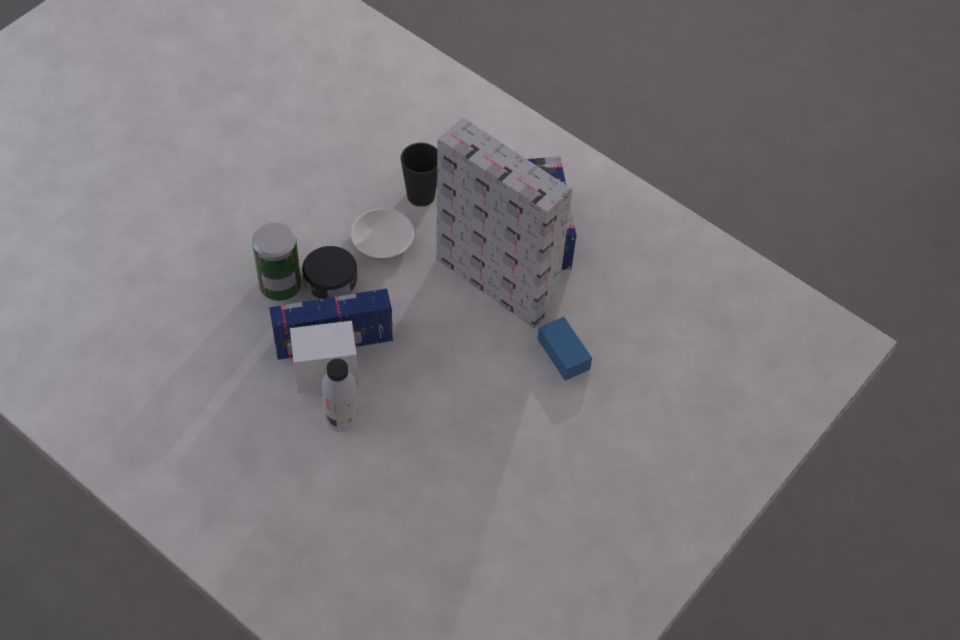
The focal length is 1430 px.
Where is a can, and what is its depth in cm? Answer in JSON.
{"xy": [329, 272], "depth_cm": 221.2}
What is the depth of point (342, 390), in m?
2.007
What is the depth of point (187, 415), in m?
2.101
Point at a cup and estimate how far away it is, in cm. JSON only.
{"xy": [420, 173], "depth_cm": 225.2}
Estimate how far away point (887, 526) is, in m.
2.894
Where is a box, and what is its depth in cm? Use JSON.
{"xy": [500, 221], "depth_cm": 206.7}
